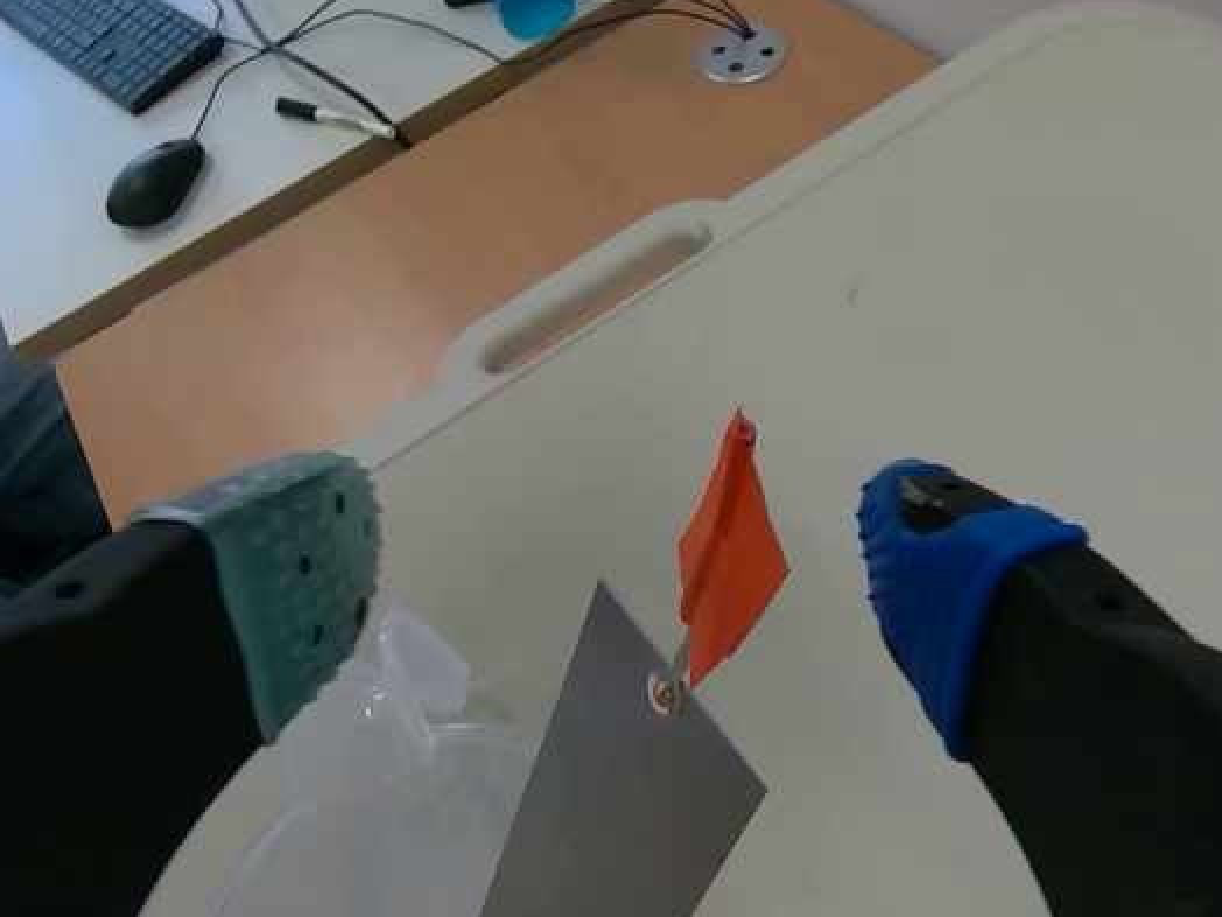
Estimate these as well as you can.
the mouse located at (x=148, y=190) length estimate = 10 cm
3D distance between the keyboard located at (x=92, y=19) and the mouse located at (x=148, y=190) = 34 cm
the mouse located at (x=148, y=190) width across = 6 cm
